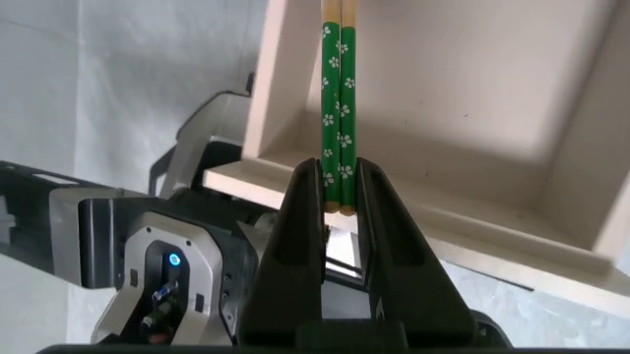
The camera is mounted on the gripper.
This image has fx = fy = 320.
<question>How far does the camera sit from the spot at (529,179)?</question>
<answer>40cm</answer>
<question>Which sits in front relative to the camera, the spot at (571,28) or the spot at (45,134)?</question>
<answer>The spot at (571,28)</answer>
<question>For this image, is the camera closer to the spot at (125,73) or not, when compared with the spot at (562,18)?</question>
<answer>No</answer>
